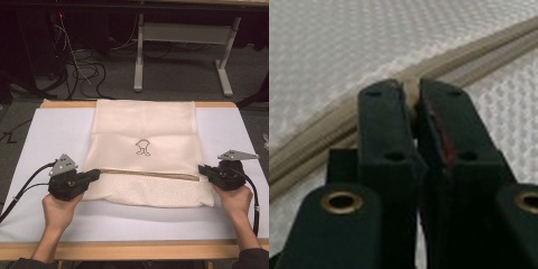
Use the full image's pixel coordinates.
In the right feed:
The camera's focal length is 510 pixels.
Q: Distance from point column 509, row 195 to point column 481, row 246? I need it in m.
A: 0.011 m
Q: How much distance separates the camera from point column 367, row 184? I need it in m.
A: 0.080 m
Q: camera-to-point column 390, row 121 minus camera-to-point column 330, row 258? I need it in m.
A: 0.030 m
